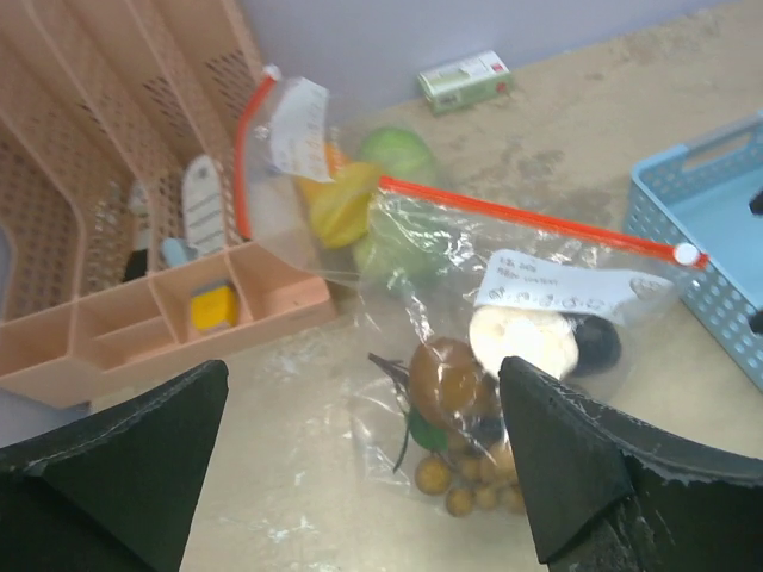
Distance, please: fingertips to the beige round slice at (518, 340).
21.3 centimeters
